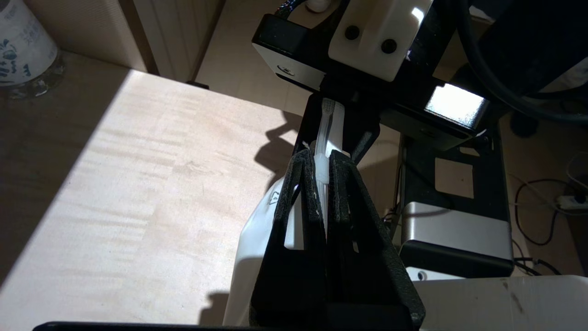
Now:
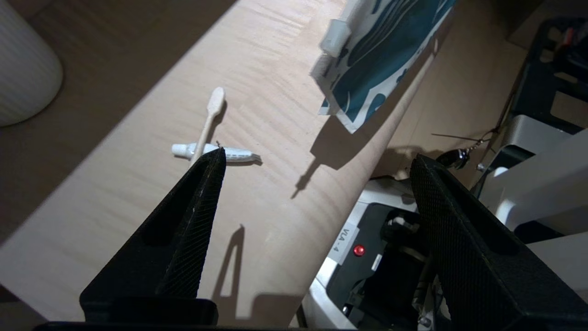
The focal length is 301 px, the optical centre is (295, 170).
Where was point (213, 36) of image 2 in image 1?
[19, 281]
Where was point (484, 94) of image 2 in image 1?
hidden
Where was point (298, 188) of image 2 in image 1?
out of view
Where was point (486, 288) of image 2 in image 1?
on the gripper
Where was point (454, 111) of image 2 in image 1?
hidden
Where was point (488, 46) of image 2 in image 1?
hidden
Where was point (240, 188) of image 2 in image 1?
out of view
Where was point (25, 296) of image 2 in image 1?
out of view
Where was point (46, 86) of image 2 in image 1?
out of view
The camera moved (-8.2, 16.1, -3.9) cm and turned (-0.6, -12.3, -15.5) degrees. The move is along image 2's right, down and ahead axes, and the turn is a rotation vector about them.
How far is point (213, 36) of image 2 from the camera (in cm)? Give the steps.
In image 1: (19, 281)
Lens distortion: small
With the camera's turn undone = (19, 281) rotated by (0.6, 12.3, 15.5) degrees = (105, 203)
Parallax in y = 203 - 36 = 167 px
Pixels from centre = 203 - 170 = 33 px
Depth = (focal length * move down - pixels from centre * move ahead) / parallax = (301 * 16.1 - 33 * (-3.9)) / 167 = (4846.1 - (-128.7)) / 167 = 4974.8 / 167 = 29.8 cm
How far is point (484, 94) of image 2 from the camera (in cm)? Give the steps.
In image 1: hidden, so can't triangulate
Depth: about 119.8 cm
